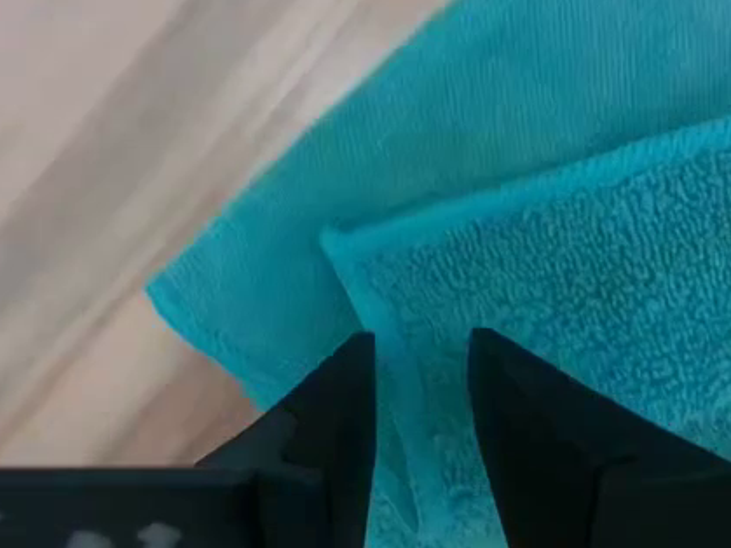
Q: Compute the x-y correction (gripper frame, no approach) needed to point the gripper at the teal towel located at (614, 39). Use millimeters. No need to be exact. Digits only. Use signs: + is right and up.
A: [44, 58]
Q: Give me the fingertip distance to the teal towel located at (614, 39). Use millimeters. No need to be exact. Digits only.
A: 80
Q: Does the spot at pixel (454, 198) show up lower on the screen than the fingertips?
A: no
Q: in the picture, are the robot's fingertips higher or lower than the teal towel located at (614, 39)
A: lower
